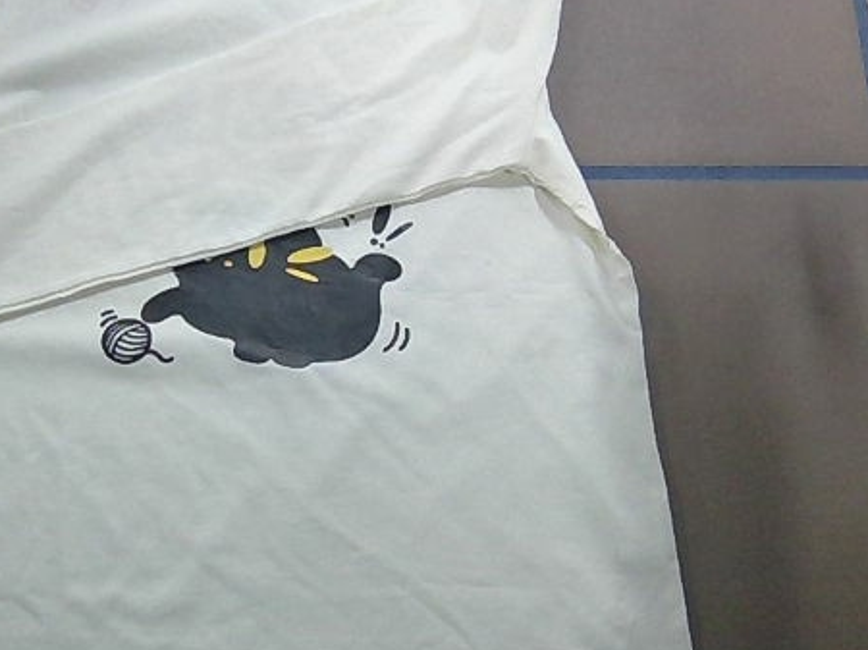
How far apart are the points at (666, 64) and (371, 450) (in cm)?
34.6
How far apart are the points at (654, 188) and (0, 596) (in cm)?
49.2
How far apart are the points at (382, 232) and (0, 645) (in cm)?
34.9
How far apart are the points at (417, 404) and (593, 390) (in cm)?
11.0
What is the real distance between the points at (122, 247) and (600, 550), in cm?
35.4
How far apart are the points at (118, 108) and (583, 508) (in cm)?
40.1
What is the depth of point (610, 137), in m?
0.907
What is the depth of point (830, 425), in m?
0.839
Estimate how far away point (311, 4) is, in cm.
93.5
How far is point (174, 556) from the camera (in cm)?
80.3
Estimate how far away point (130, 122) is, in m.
0.903
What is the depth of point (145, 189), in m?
0.890
